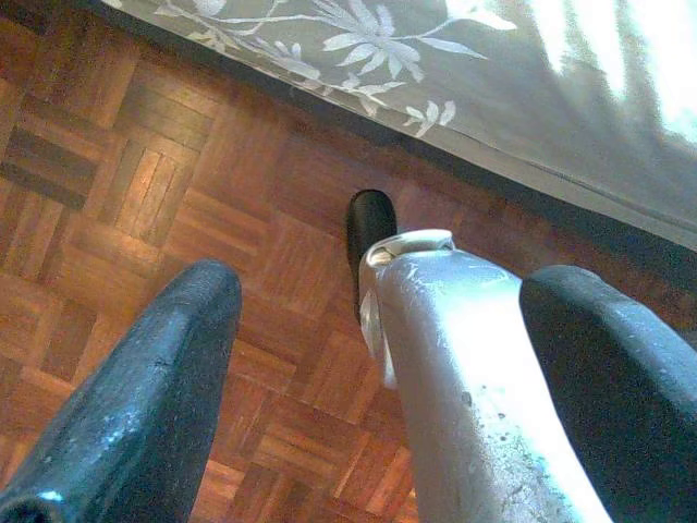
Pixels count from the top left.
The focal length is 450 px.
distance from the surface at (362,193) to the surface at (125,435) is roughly 58.7 centimeters
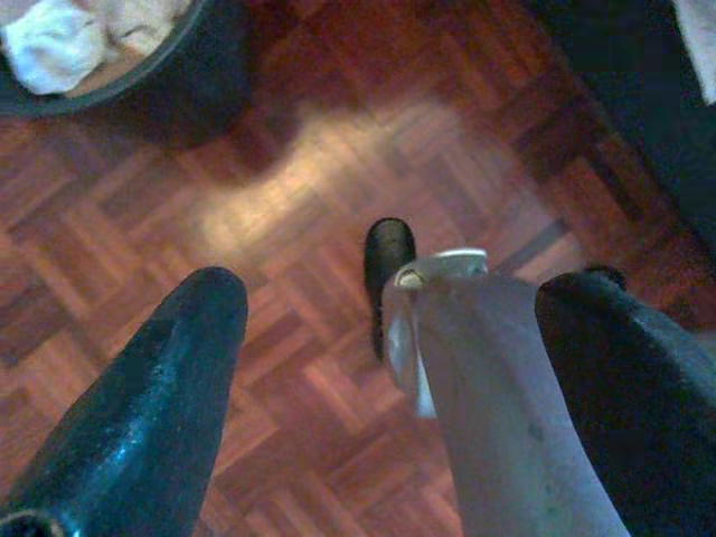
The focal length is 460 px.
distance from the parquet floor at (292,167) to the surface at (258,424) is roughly 35.9 centimeters
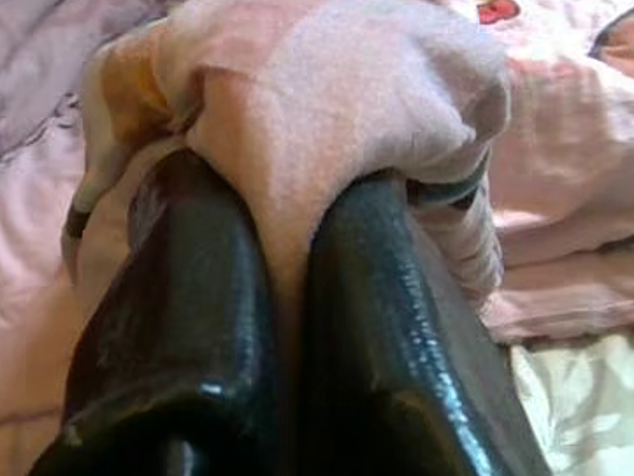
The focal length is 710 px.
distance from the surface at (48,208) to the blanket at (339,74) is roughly 43.5 centimeters
